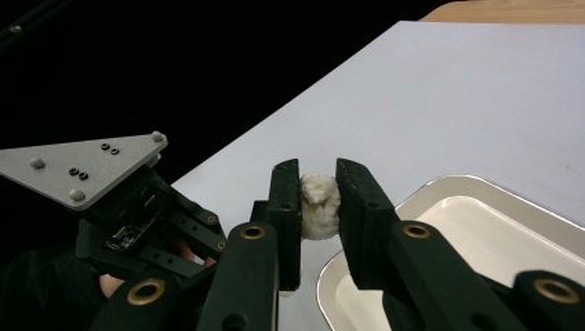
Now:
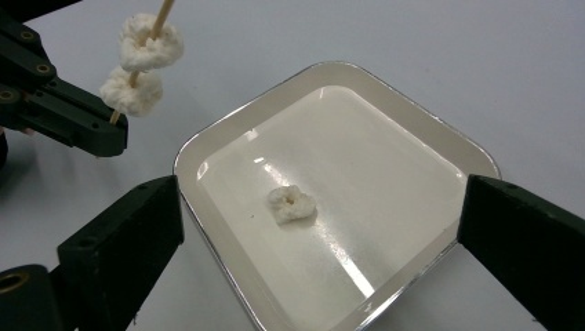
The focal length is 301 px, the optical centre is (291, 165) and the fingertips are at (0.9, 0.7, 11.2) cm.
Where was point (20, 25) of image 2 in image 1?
[206, 212]
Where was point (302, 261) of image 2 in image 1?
out of view
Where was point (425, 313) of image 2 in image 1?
out of view
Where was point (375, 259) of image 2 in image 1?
out of view
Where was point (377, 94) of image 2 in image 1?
[506, 203]
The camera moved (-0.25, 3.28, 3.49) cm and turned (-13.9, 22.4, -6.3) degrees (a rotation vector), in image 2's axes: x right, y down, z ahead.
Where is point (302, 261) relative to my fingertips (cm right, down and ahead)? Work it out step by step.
Same point in image 1: out of view, so can't triangulate
Depth ≈ 16.1 cm
Right of the camera = (x − centre x) × depth / focal length = (302 − 291) × 16.1 / 301 = 0.6 cm
Down from the camera = (y − centre y) × depth / focal length = (261 − 165) × 16.1 / 301 = 5.1 cm
Offset = (right, down, depth) − fingertips = (0.6, 5.1, 16.1) − (0.9, 0.7, 11.2) = (-0.3, 4.4, 4.9) cm
Between the fingers? no
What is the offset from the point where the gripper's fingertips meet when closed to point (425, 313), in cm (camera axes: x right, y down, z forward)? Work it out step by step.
Same point in image 1: out of view, so can't triangulate
Depth ≈ 14.2 cm
Right of the camera = (x − centre x) × depth / focal length = (425 − 291) × 14.2 / 301 = 6.3 cm
Down from the camera = (y − centre y) × depth / focal length = (313 − 165) × 14.2 / 301 = 7.0 cm
Offset = (right, down, depth) − fingertips = (6.3, 7.0, 14.2) − (0.9, 0.7, 11.2) = (5.4, 6.3, 3.0) cm
Between the fingers? no
